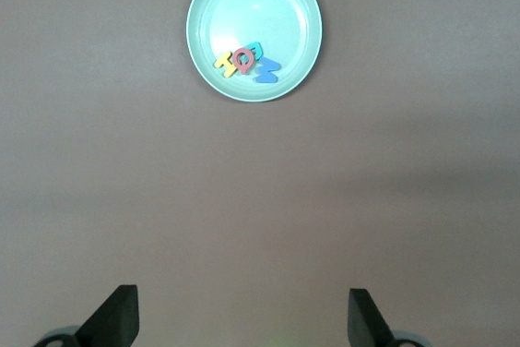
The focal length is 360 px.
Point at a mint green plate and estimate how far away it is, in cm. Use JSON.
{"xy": [254, 0], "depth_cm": 53.0}
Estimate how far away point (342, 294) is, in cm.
64.7
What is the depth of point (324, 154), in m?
0.59
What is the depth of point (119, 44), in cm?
55.9
